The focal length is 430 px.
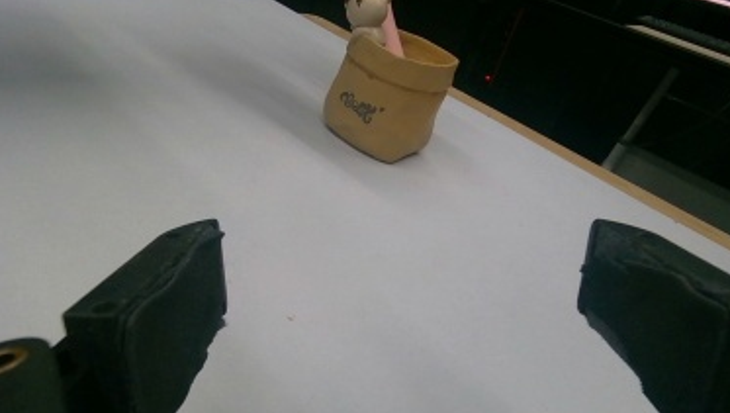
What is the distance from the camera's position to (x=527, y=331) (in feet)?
0.69

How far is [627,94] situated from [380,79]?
1.47 metres

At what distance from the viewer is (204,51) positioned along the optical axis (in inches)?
15.68

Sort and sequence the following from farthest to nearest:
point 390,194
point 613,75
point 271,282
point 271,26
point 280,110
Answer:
point 613,75, point 271,26, point 280,110, point 390,194, point 271,282

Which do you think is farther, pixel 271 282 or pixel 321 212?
pixel 321 212

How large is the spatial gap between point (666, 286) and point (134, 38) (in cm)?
43.6

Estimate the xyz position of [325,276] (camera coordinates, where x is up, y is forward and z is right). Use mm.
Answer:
(-34, 205, -19)

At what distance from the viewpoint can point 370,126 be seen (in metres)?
0.30

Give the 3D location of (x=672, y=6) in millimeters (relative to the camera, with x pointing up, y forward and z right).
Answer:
(592, 1252, 910)

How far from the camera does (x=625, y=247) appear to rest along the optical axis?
79mm

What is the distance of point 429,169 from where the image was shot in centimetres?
32.6

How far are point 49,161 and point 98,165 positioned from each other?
2.2cm

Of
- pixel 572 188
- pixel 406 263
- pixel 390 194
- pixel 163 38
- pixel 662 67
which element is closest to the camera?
pixel 406 263

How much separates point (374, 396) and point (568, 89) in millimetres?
1667

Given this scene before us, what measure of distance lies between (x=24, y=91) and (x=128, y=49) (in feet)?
0.36

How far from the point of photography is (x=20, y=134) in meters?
0.23

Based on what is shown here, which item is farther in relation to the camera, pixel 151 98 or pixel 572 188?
pixel 572 188

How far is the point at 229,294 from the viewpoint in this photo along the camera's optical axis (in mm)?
182

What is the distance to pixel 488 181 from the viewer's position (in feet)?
1.10

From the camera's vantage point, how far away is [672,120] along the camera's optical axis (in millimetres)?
1402

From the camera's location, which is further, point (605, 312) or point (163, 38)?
point (163, 38)

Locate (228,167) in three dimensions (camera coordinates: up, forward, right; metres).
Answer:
(0.024, 0.258, -0.083)

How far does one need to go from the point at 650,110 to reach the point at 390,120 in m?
1.44
